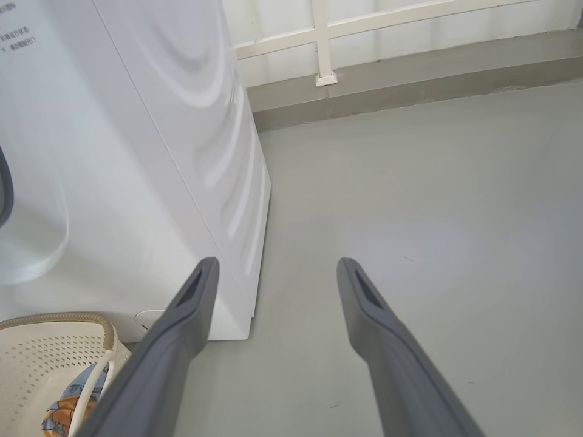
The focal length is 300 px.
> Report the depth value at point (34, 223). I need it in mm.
Estimated at 307 mm.
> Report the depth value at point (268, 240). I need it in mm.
Estimated at 628 mm.
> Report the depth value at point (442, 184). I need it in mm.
Estimated at 648 mm.
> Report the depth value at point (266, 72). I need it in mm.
Estimated at 1057 mm.
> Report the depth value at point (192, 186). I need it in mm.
Estimated at 324 mm.
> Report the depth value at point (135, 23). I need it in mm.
Estimated at 242 mm.
